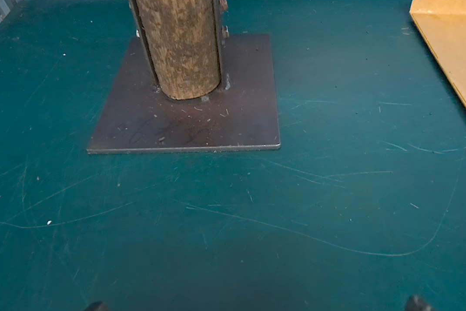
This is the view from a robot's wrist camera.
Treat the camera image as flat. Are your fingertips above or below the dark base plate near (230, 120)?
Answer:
below
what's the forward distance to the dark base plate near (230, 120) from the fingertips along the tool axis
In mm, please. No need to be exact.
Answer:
152 mm
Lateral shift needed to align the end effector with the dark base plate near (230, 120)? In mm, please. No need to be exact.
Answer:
left 20 mm
